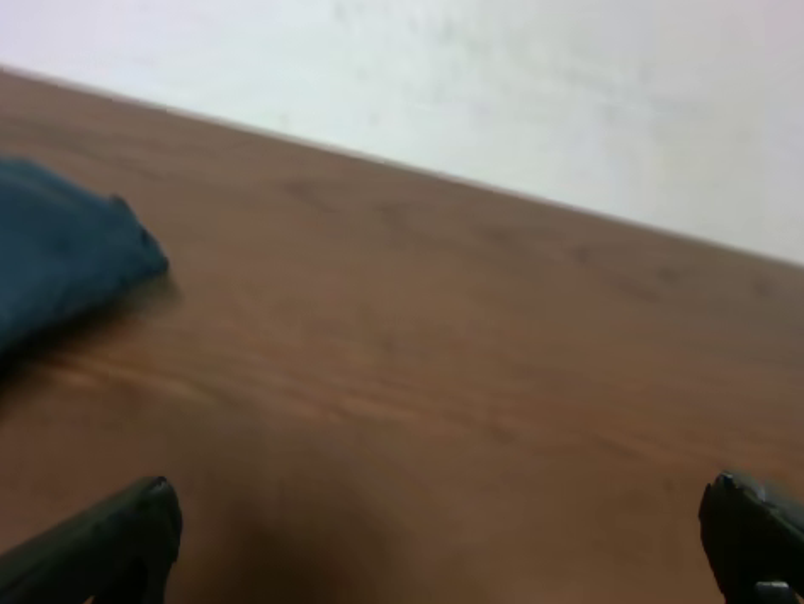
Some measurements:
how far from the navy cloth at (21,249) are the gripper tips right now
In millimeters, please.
I'd put it at 247 millimeters.
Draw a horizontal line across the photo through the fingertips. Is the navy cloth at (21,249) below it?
No.
